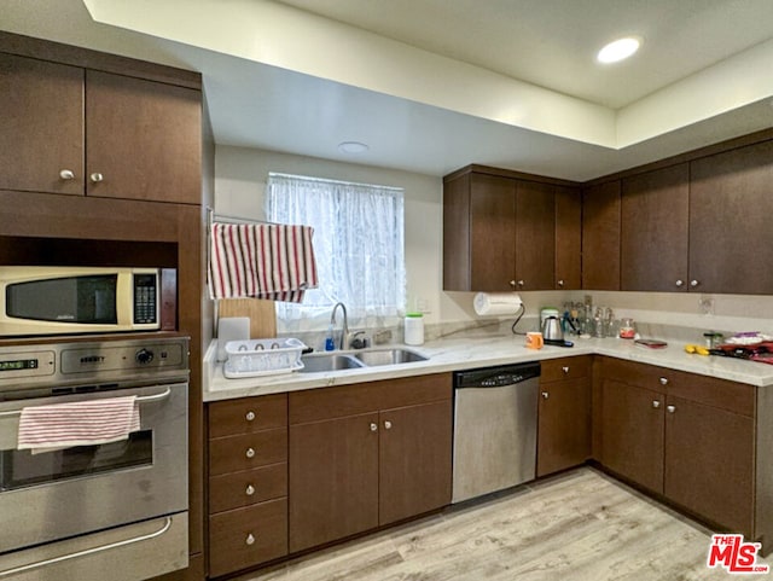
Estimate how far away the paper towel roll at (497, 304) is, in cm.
260.7
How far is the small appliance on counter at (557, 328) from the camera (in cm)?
258.2
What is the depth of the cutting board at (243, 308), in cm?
208.0
